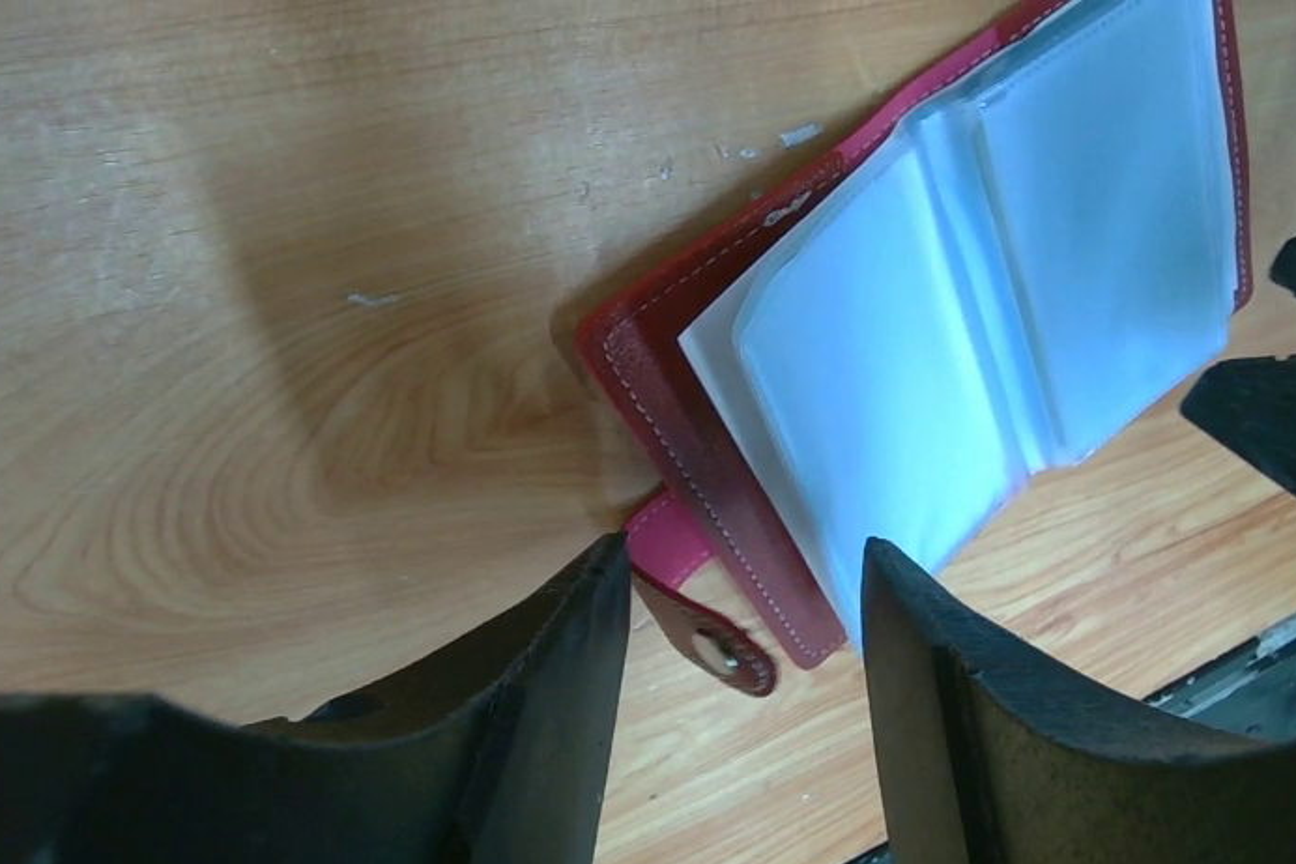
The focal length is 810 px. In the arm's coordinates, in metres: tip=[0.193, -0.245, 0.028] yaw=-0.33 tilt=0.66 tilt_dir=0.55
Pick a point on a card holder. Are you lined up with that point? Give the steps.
Card holder: at (915, 331)
Going straight down, the gripper lands at: (711, 518)
Offset right in the picture ~ 0.041 m
Offset up in the picture ~ 0.035 m
Picture right, in the arm's axes = (cos(yaw), sin(yaw)) = (cos(-0.33), sin(-0.33)) = (0.946, -0.324)
Picture up, in the arm's axes = (-sin(yaw), cos(yaw)) = (0.324, 0.946)
Move = offset right * picture right + offset up * picture up = 0.041 * (0.946, -0.324) + 0.035 * (0.324, 0.946) = (0.050, 0.020) m
Target = tip + move = (0.193, -0.245) + (0.050, 0.020) = (0.243, -0.225) m
Length of the move = sqrt(0.050**2 + 0.020**2) = 0.054 m
Lined up (within 0.02 m)? 0.054 >= 0.02, so no
